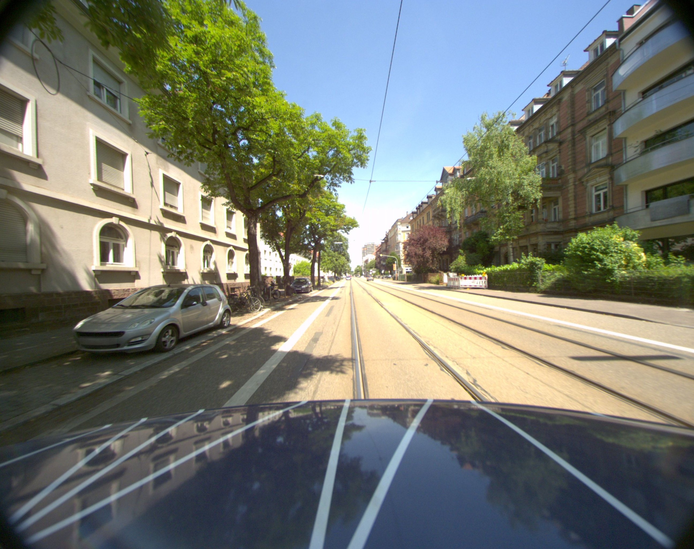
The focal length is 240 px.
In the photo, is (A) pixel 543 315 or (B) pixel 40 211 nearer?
(B) pixel 40 211

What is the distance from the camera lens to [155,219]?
11290 millimetres

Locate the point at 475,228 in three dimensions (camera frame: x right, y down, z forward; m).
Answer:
(17.11, -6.53, 32.76)

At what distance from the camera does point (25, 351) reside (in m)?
5.79

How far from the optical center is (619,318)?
8.33 meters

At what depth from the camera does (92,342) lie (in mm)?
4541

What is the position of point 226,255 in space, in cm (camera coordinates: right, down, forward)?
(-879, -156, 1754)

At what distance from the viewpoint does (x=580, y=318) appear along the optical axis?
28.7ft

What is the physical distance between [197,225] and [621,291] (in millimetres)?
21155

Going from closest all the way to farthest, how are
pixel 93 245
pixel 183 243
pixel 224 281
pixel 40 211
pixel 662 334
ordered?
pixel 662 334 → pixel 40 211 → pixel 93 245 → pixel 183 243 → pixel 224 281

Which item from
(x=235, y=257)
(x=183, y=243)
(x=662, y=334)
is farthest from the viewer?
(x=235, y=257)

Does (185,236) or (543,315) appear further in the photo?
(185,236)

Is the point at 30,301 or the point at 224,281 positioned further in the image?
the point at 224,281

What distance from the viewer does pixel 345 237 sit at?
247 feet

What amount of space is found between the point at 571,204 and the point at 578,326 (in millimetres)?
16225

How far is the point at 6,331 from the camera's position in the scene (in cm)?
634

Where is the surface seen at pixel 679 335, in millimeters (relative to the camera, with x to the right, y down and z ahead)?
(8600, 1507, 6327)

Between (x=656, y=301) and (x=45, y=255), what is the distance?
20628 millimetres

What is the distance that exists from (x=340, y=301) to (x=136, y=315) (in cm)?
1135

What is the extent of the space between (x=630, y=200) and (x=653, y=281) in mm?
9178

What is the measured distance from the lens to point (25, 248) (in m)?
6.76

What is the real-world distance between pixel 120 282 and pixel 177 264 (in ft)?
11.2

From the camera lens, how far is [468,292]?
19.9 meters
